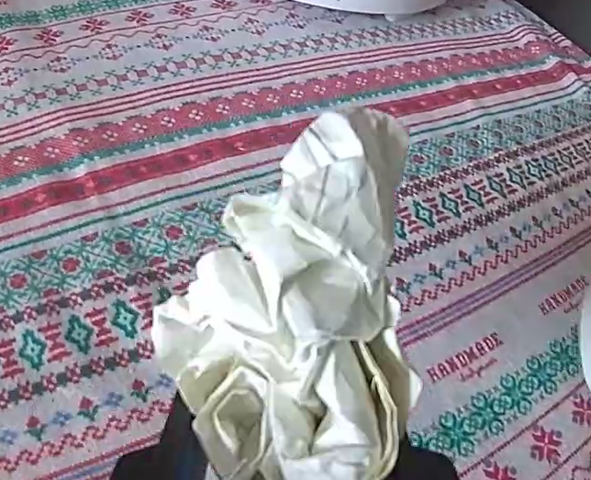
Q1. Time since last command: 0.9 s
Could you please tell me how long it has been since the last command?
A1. It has been 0.9 seconds since the last command.

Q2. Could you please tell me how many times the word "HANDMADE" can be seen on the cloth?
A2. Two times

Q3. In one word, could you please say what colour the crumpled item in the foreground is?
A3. White

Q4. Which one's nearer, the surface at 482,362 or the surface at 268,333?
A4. surface at 268,333

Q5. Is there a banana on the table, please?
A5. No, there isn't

